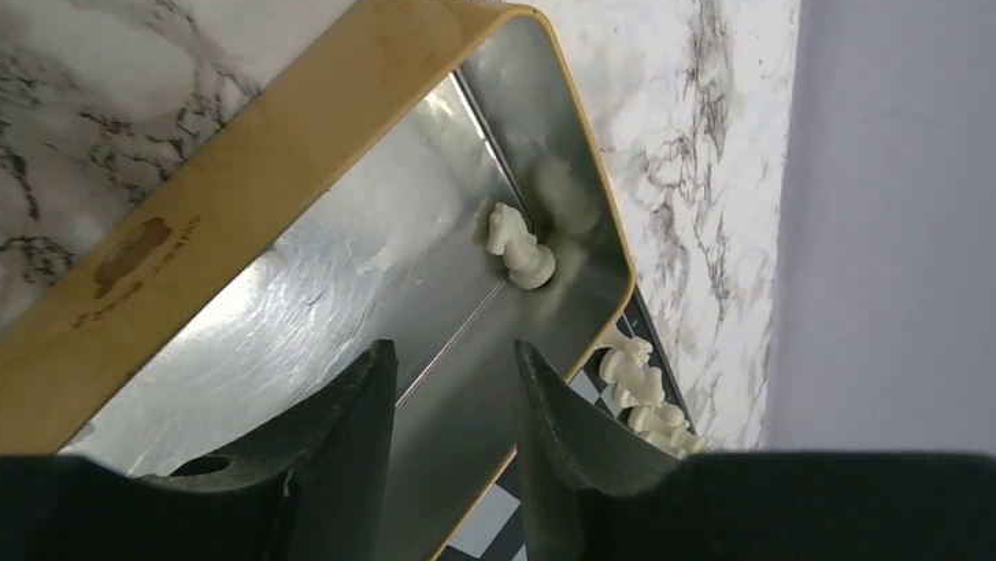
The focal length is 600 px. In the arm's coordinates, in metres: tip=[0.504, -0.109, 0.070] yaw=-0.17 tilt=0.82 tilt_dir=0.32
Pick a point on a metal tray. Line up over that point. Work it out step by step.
Metal tray: pixel (378, 269)
Where the gripper would land: (345, 277)
Error right in the image ≈ 0.013 m
Error up in the image ≈ -0.002 m
Image right, in the arm's axes = (cos(yaw), sin(yaw)) = (cos(-0.17), sin(-0.17)) = (0.986, -0.169)
Image up, in the arm's axes = (-sin(yaw), cos(yaw)) = (0.169, 0.986)
Move = error right * image right + error up * image up = 0.013 * (0.986, -0.169) + (-0.002) * (0.169, 0.986) = (0.012, -0.004) m
Target = tip + move = (0.504, -0.109) + (0.012, -0.004) = (0.516, -0.113) m
Length of the move = sqrt(0.012^2 + (-0.004)^2) = 0.013 m
Already lined up (within 0.02 m)? 0.013 < 0.02, so yes
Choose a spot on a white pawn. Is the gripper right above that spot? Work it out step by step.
White pawn: pixel (528, 258)
Where the gripper would land: (345, 277)
Error right in the image ≈ 0.065 m
Error up in the image ≈ -0.011 m (measured in the arm's xy plane; from this camera angle, the point appears above the landing spot)
Image right, in the arm's axes = (cos(yaw), sin(yaw)) = (cos(-0.17), sin(-0.17)) = (0.986, -0.169)
Image up, in the arm's axes = (-sin(yaw), cos(yaw)) = (0.169, 0.986)
Move = error right * image right + error up * image up = 0.065 * (0.986, -0.169) + (-0.011) * (0.169, 0.986) = (0.062, -0.022) m
Target = tip + move = (0.504, -0.109) + (0.062, -0.022) = (0.566, -0.131) m
Length of the move = sqrt(0.062^2 + (-0.022)^2) = 0.066 m
Lined up (within 0.02 m)? 0.066 >= 0.02, so no
